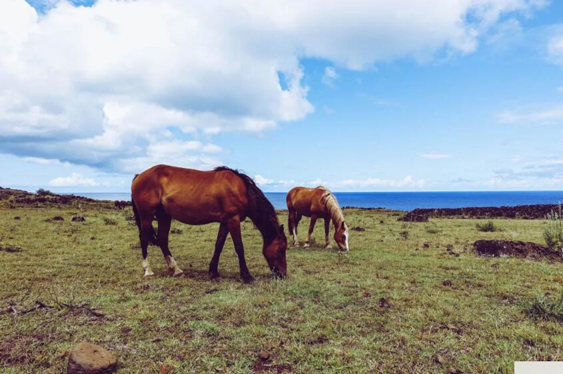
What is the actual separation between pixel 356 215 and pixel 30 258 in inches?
954

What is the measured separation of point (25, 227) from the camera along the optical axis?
51.8ft

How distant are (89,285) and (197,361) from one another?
4458 millimetres

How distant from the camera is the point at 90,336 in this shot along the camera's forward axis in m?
4.61

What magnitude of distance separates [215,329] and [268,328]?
2.62 feet

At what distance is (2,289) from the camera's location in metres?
6.59

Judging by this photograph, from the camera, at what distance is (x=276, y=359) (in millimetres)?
4121

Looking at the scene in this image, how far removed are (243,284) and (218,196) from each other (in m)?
2.17

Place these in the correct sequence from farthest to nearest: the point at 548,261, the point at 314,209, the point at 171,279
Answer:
the point at 314,209
the point at 548,261
the point at 171,279

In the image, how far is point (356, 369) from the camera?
3873 millimetres

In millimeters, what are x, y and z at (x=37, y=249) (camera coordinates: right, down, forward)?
(-8316, 2113, 10992)

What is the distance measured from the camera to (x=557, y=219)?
11578 millimetres

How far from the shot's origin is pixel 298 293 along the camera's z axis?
262 inches

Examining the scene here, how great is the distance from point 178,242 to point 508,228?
18.5 meters

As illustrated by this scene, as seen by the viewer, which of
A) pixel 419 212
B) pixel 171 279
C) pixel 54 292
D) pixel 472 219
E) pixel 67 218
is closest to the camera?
pixel 54 292

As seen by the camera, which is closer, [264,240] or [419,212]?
[264,240]

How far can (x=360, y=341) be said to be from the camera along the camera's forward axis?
14.9 ft

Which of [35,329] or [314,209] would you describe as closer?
[35,329]

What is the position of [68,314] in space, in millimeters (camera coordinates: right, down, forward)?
(-3506, 2099, 5316)

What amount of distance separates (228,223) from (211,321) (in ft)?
9.62

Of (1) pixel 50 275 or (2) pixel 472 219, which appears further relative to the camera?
(2) pixel 472 219

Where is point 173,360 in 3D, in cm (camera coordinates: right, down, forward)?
(-135, 216, 402)

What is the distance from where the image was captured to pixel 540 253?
10.4 m
